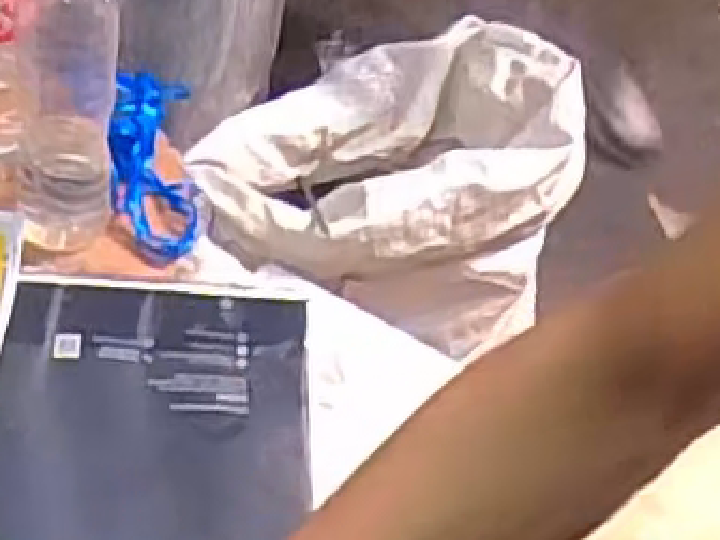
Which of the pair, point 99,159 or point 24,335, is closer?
point 24,335

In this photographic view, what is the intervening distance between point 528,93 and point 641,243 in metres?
0.944

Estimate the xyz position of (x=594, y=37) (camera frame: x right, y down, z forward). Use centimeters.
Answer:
(38.3, -38.4, 207.4)

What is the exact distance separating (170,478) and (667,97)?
5.665ft

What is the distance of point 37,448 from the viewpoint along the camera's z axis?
0.732 m

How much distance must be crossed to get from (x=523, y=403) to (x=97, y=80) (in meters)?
0.634

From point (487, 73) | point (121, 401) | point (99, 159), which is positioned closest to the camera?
point (121, 401)

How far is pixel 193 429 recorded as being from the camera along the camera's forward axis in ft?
2.502

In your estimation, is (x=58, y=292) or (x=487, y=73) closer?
(x=58, y=292)

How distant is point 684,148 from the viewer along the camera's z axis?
7.767 feet

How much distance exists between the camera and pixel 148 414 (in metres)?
0.763

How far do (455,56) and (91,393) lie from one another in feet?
3.086

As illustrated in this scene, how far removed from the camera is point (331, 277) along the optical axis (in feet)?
4.447

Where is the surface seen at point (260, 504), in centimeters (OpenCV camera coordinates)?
(-5.9, 13.6, 74.0)

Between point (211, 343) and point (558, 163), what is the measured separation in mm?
686

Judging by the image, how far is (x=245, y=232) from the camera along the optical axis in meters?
1.295

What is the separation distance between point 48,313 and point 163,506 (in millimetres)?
151

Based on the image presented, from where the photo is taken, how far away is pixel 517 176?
136.8 centimetres

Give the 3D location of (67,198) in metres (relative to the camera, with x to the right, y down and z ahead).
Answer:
(-0.274, -0.066, 1.139)

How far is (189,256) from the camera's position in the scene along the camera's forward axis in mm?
1147

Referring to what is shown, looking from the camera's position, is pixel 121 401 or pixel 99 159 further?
pixel 99 159

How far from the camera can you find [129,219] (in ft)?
3.709

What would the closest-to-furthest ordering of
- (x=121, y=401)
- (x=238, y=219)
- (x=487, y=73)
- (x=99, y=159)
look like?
1. (x=121, y=401)
2. (x=99, y=159)
3. (x=238, y=219)
4. (x=487, y=73)
